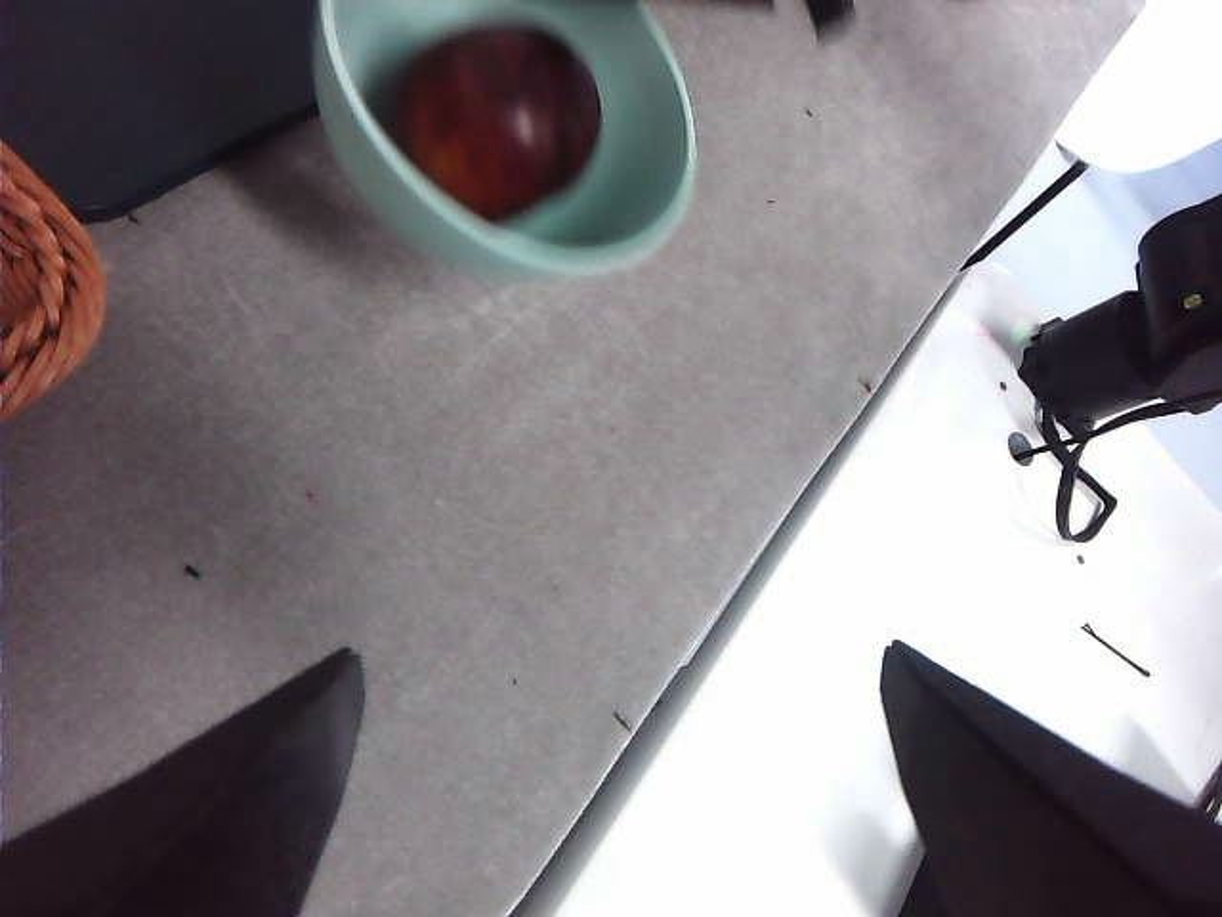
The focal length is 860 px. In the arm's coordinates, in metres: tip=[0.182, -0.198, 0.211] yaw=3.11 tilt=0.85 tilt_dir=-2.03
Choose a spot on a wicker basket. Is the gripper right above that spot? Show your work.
Wicker basket: at (52, 281)
Where the gripper would land: (379, 757)
Gap right in the picture ≈ -0.106 m
Gap up in the picture ≈ 0.108 m
Picture right, in the arm's axes = (cos(yaw), sin(yaw)) = (cos(3.11), sin(3.11)) = (-1.000, 0.032)
Picture up, in the arm's axes = (-sin(yaw), cos(yaw)) = (-0.032, -1.000)
Move = gap right × picture right + gap up × picture up = -0.106 × (-1.000, 0.032) + 0.108 × (-0.032, -1.000) = (0.103, -0.111) m
Goal = tip + move = (0.182, -0.198) + (0.103, -0.111) = (0.285, -0.309) m
Distance to move = √(0.103² + (-0.111)²) = 0.151 m
Lined up (within 0.02 m)? 0.151 ≥ 0.02, so no
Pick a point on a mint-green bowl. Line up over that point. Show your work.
Mint-green bowl: at (617, 214)
Where the gripper would land: (379, 757)
Gap right in the picture ≈ 0.048 m
Gap up in the picture ≈ 0.177 m
Picture right, in the arm's axes = (cos(yaw), sin(yaw)) = (cos(3.11), sin(3.11)) = (-1.000, 0.032)
Picture up, in the arm's axes = (-sin(yaw), cos(yaw)) = (-0.032, -1.000)
Move = gap right × picture right + gap up × picture up = 0.048 × (-1.000, 0.032) + 0.177 × (-0.032, -1.000) = (-0.054, -0.175) m
Goal = tip + move = (0.182, -0.198) + (-0.054, -0.175) = (0.128, -0.373) m
Distance to move = √((-0.054)² + (-0.175)²) = 0.183 m
Lined up to begin with (within 0.02 m)? 0.183 ≥ 0.02, so no
